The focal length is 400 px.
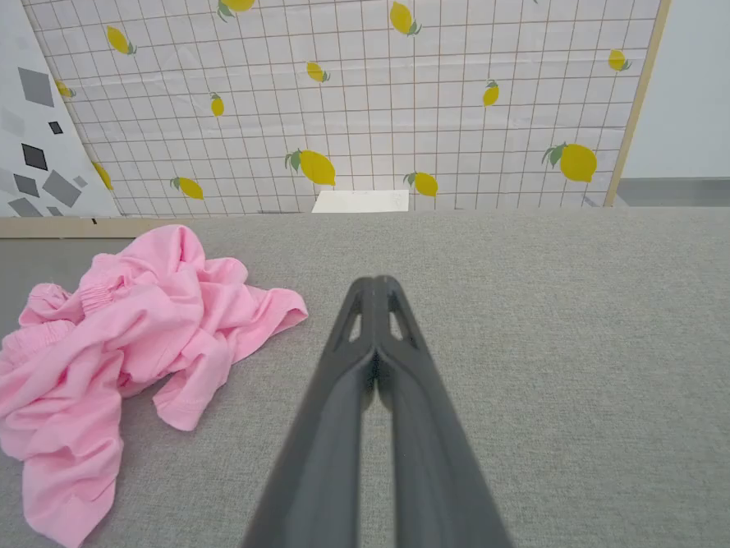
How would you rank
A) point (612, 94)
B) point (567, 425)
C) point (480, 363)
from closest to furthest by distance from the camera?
point (567, 425)
point (480, 363)
point (612, 94)

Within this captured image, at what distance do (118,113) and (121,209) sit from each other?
0.277 metres

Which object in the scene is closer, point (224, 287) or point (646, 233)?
point (224, 287)

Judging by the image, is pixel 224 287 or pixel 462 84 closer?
pixel 224 287

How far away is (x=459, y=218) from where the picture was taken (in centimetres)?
42.0

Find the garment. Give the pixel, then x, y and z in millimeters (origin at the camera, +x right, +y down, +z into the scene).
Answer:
(123, 349), at (-144, 45, 235)

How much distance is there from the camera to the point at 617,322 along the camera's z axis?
286 millimetres

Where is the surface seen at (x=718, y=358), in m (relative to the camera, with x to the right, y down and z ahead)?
(0.225, 0.054, 0.253)

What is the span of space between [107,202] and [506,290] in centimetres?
109.9

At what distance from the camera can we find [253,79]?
0.817 meters

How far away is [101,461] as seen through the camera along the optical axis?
20.8cm

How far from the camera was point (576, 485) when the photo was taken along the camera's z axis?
0.206 meters

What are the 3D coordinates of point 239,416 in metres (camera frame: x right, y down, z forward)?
(-0.080, 0.089, 0.254)

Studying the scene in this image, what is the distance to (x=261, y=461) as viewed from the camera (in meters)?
0.229

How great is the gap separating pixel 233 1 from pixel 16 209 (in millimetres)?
893

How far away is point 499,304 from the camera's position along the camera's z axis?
12.22 inches

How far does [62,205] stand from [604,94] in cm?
135.1

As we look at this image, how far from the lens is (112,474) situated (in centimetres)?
21.6
